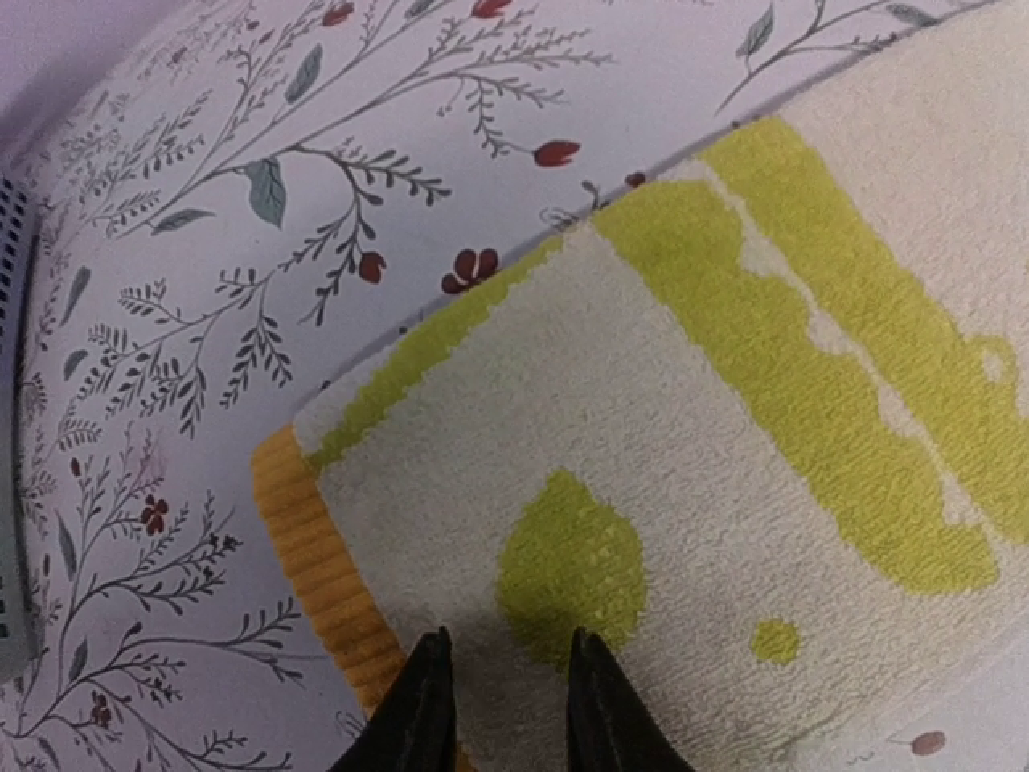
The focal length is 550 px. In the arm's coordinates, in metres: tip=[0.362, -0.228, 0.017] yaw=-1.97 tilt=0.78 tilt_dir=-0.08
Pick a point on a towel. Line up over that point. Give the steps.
Towel: pixel (716, 435)
Going straight down, the gripper lands at: (520, 648)
Offset right in the picture ≈ 0.039 m
Offset up in the picture ≈ 0.040 m
Picture right, in the arm's axes = (cos(yaw), sin(yaw)) = (cos(-1.97), sin(-1.97)) = (-0.389, -0.921)
Picture up, in the arm's axes = (-sin(yaw), cos(yaw)) = (0.921, -0.389)
Move = offset right · picture right + offset up · picture up = 0.039 · (-0.389, -0.921) + 0.040 · (0.921, -0.389) = (0.022, -0.051) m
Target = tip + move = (0.362, -0.228) + (0.022, -0.051) = (0.384, -0.279) m
Distance to move = √(0.022² + (-0.051)²) = 0.056 m
Lined up to begin with (within 0.02 m)? 0.056 ≥ 0.02, so no
